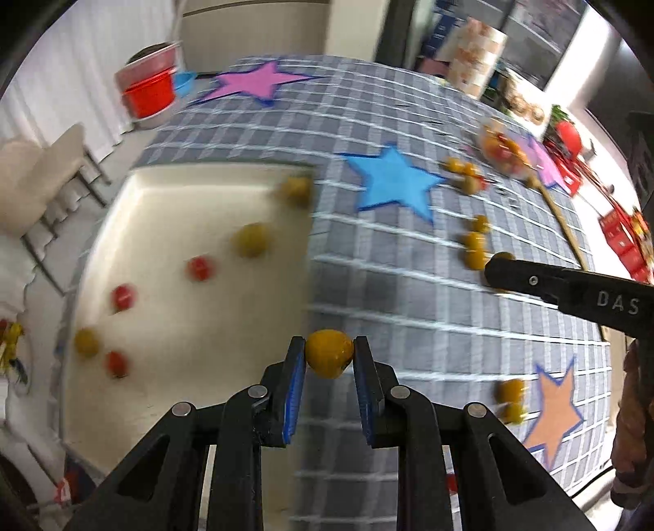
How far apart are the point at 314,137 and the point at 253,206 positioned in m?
0.130

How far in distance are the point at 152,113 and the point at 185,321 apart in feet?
5.151

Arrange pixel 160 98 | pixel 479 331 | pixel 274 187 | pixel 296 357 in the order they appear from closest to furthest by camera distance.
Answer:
pixel 296 357, pixel 479 331, pixel 274 187, pixel 160 98

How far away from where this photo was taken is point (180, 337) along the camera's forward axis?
0.167 m

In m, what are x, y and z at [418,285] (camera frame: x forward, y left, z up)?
(0.211, -0.078, -0.006)

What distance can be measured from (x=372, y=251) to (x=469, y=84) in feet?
3.873

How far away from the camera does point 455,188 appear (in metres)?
0.269

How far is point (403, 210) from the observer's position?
24.3 centimetres

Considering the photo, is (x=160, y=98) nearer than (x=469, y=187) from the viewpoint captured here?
No

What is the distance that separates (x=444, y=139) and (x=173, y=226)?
378 millimetres

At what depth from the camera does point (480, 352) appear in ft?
0.629

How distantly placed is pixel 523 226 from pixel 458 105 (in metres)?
0.319

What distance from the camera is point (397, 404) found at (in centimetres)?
6.8

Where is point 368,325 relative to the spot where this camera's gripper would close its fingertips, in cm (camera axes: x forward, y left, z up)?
(6.3, -3.1, -0.2)

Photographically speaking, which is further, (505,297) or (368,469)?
(505,297)

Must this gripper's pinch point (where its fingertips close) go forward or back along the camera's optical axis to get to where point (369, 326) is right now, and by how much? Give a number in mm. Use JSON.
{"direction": "forward", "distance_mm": 62}

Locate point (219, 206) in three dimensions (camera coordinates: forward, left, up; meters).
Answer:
(0.219, 0.106, 0.070)

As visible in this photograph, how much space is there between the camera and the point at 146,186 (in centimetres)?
21.8

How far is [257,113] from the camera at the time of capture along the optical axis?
0.290 m

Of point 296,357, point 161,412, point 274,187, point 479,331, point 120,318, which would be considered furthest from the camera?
point 274,187

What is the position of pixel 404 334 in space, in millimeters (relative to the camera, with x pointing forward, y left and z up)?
(193, -60, -45)

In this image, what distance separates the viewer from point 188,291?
182mm

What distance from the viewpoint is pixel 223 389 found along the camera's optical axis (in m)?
0.158

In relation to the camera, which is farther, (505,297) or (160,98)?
(160,98)

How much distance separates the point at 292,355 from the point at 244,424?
0.138 ft

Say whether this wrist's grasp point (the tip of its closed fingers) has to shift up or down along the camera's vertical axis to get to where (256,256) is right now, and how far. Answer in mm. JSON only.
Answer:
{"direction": "up", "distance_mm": 53}

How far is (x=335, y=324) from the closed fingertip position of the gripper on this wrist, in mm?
60
